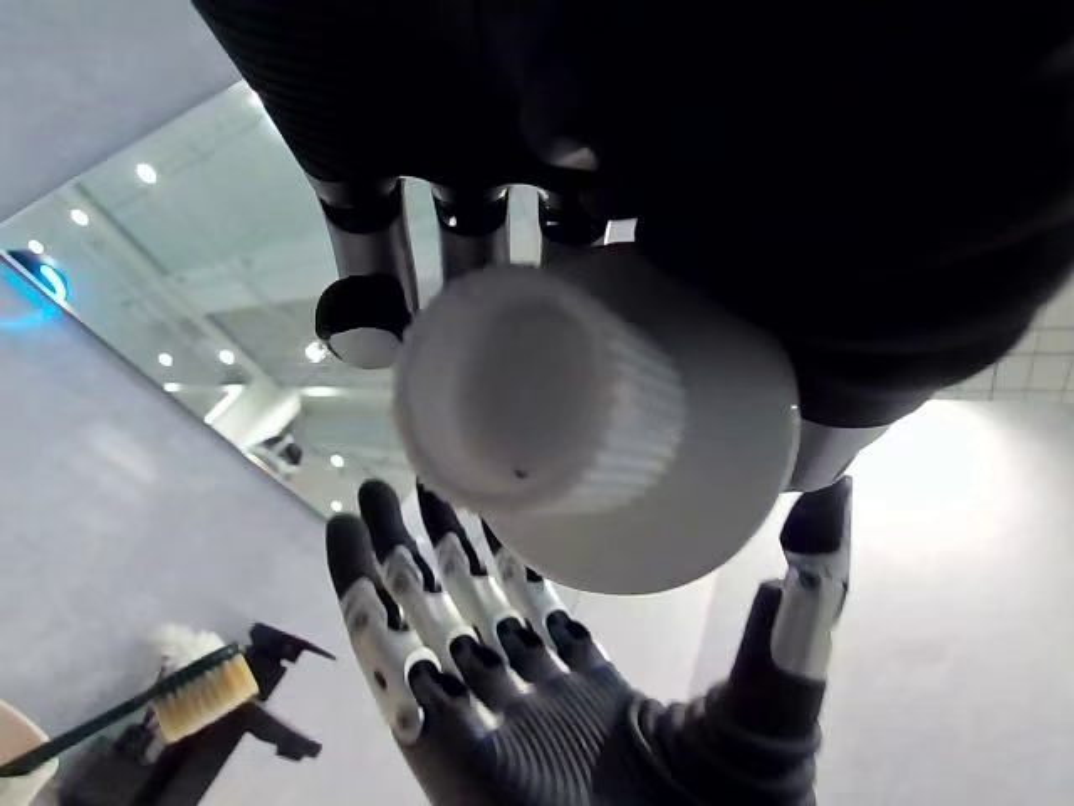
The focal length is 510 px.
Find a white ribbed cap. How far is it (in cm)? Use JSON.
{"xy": [579, 429], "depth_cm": 6.3}
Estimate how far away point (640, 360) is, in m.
0.064
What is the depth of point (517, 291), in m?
0.066
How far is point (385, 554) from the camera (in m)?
0.183
